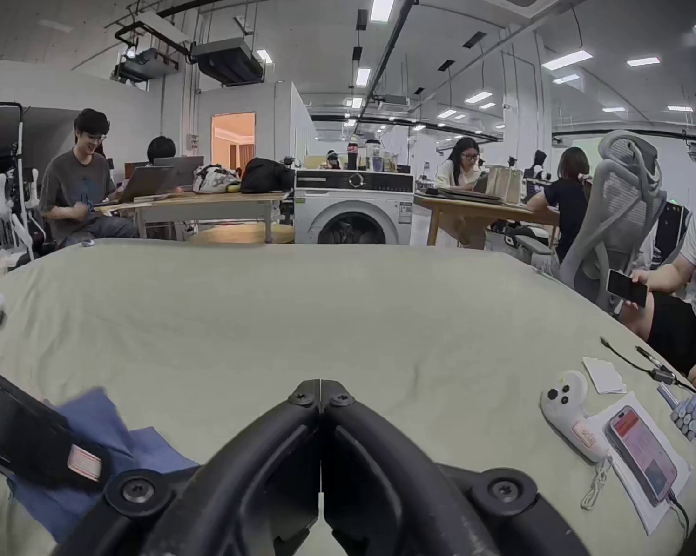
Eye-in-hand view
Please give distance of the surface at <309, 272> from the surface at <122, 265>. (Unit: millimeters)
Estimated: 599 millimetres.
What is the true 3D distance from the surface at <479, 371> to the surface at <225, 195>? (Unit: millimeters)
About 1134 millimetres.
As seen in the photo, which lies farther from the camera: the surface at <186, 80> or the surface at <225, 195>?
The surface at <186, 80> is the more distant one.
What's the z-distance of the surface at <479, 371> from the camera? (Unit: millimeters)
Looks like 337 millimetres.
